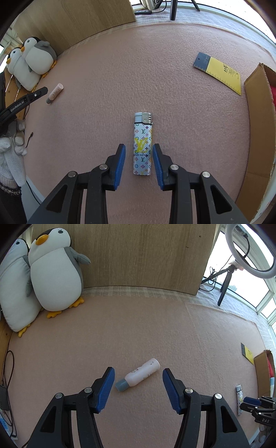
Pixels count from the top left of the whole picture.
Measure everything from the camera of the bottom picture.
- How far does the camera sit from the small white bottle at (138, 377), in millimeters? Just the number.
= 151
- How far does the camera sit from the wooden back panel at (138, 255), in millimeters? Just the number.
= 210
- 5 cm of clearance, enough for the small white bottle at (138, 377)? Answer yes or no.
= yes
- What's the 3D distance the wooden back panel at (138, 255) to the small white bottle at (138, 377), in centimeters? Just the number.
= 28.1
